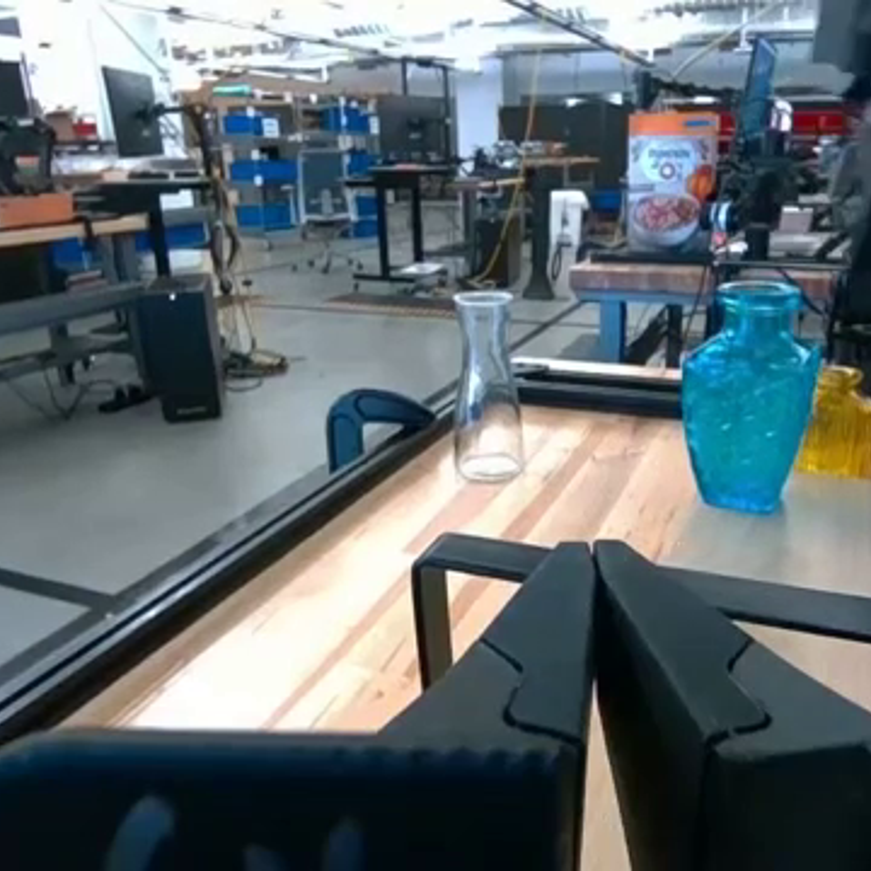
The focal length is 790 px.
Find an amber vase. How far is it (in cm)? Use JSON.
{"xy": [843, 427], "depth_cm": 55.6}
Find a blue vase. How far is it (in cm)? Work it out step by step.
Pixel: (751, 373)
Endpoints: (726, 505), (768, 282)
Apparent size = sqrt((768 - 726)^2 + (505 - 282)^2) = 227 px
Actual size ≈ 13.2 cm
Distance from the camera = focal length * actual size / apparent size = 790 * 13.2 / 227 = 45.9 cm
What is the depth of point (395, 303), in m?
5.66
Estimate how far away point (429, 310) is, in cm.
551.3
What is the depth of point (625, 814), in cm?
8.6
